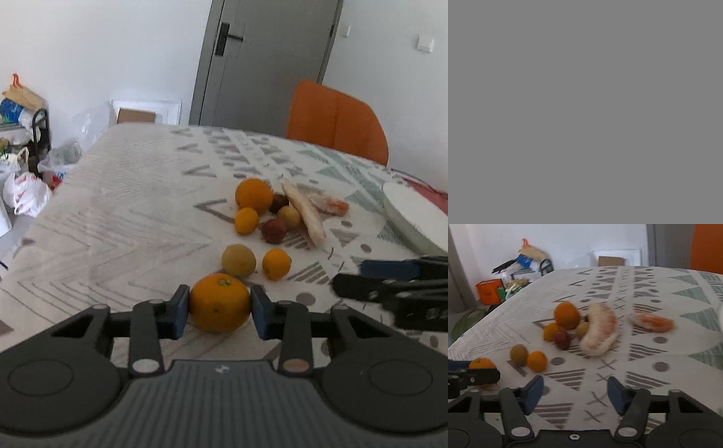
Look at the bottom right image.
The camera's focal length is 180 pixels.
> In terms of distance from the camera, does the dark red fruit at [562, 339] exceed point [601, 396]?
yes
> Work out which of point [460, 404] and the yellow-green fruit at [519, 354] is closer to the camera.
point [460, 404]
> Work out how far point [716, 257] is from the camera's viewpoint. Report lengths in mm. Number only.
512
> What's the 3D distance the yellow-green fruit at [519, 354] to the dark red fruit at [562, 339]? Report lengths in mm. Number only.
59
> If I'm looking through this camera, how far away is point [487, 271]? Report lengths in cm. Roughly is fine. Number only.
216
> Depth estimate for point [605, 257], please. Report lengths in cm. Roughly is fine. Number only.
159
